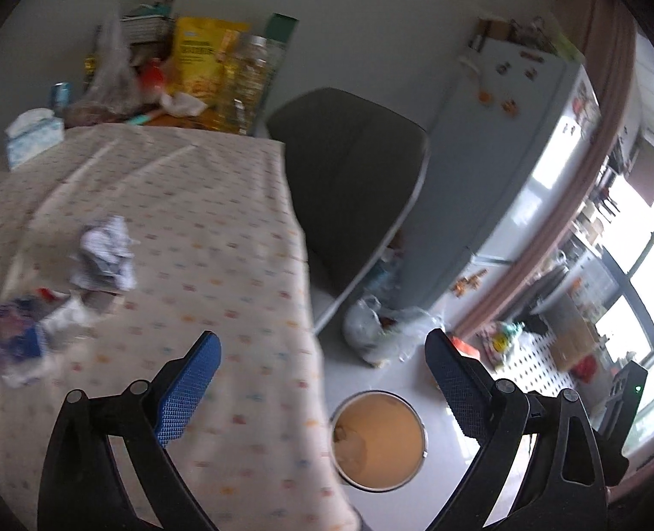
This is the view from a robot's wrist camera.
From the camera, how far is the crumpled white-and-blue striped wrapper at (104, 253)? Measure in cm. That's 14.3 cm.
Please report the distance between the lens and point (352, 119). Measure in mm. I'd say 659 mm.
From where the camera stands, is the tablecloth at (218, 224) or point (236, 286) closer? Point (236, 286) is nearer the lens.
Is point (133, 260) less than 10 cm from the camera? no
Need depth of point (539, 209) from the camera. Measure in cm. Somewhere near 79.5 cm.
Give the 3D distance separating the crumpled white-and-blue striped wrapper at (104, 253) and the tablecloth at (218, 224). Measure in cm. Estimated: 14.8 cm.
